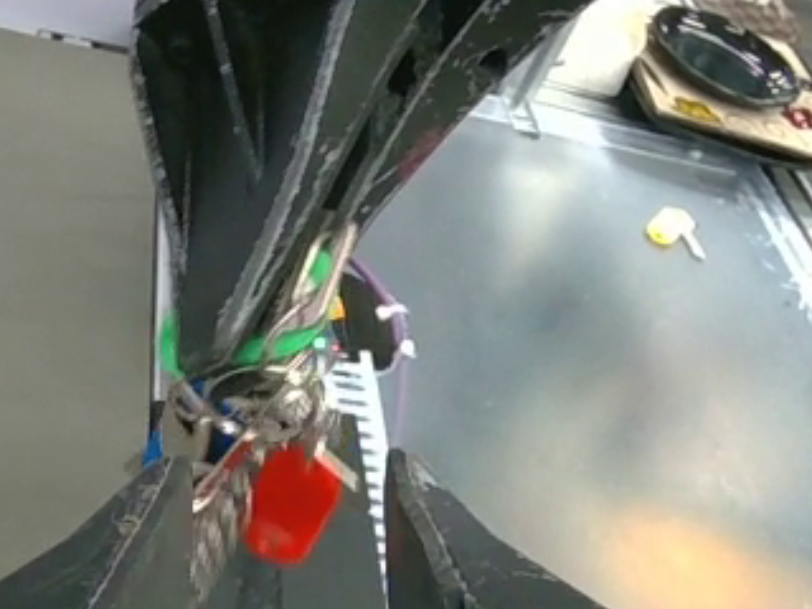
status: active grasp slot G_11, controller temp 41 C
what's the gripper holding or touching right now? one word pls Keys
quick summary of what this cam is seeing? A gripper is over a bunch of keys and tags, with a grey metal surface to the right that has a small yellow and white key-like item on it and a black pan at the back.
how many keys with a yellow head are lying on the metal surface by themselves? There is one.
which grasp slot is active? The active grasp slot is G_11.
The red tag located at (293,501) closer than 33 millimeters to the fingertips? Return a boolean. False
